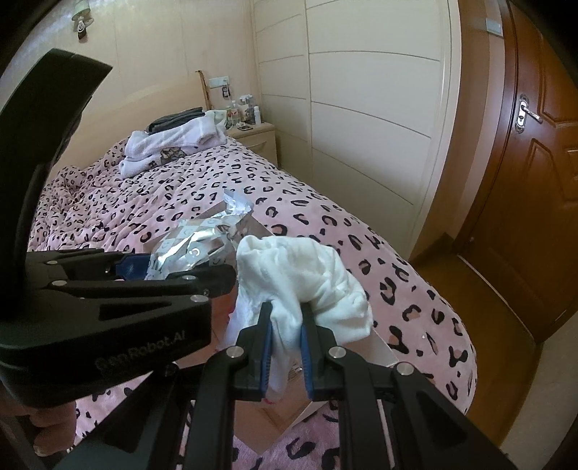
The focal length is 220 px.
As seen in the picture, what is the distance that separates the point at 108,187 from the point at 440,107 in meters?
1.341

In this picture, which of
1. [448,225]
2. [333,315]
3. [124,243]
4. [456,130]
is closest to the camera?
[333,315]

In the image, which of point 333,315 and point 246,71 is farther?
point 246,71

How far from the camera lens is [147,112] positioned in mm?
1204

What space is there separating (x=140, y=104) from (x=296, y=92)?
1.157 m

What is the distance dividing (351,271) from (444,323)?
19.5 centimetres

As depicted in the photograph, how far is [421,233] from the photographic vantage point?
814mm

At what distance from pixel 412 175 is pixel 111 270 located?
923 millimetres

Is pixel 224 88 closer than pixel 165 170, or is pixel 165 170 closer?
pixel 165 170

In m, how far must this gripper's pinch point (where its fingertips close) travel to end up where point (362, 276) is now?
0.254

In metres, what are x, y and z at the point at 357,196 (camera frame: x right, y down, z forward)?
(0.383, -0.277, 1.104)

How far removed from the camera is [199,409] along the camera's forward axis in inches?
1.88

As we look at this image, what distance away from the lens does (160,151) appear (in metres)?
0.810

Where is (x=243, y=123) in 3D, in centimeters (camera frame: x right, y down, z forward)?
(-33.1, -102.2, 157.0)

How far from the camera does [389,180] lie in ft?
2.801

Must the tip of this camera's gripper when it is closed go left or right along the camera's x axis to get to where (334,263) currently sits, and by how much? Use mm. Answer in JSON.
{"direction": "right", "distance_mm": 24}

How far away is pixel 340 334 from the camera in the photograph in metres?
0.105

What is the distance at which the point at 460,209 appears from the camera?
0.916 metres

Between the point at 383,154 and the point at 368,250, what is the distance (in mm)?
651

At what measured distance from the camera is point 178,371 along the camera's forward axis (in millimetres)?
65

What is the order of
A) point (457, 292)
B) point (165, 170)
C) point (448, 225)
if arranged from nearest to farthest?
point (165, 170), point (457, 292), point (448, 225)

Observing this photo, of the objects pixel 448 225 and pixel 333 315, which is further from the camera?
pixel 448 225

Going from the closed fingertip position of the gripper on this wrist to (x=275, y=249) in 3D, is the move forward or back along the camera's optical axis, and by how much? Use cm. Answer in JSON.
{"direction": "back", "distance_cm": 2.0}

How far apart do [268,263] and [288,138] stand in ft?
5.162

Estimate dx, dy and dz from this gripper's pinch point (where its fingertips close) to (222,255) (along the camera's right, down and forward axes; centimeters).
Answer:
(-3.9, -3.3, 0.2)

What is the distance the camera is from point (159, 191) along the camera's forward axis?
2.022 feet

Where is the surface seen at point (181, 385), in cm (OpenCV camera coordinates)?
(-3.6, 4.7, 6.0)
